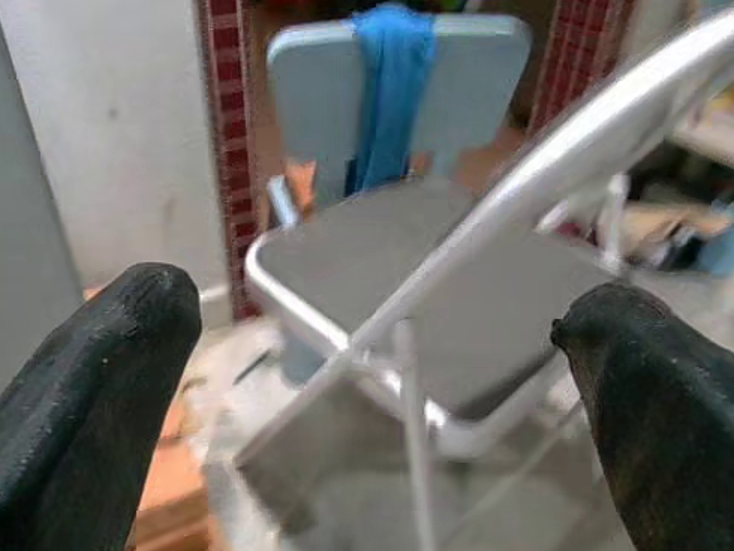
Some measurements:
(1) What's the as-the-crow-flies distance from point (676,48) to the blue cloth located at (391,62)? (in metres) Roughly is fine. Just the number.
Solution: 0.46
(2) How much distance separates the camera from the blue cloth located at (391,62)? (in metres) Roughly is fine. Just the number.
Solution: 0.81
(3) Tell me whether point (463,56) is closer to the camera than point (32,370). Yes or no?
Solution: no
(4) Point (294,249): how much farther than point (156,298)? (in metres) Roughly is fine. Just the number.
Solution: 0.70
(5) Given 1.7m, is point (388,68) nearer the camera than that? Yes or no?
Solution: yes
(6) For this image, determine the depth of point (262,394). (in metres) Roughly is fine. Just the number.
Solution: 1.12
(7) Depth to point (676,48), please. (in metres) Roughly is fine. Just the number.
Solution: 0.40
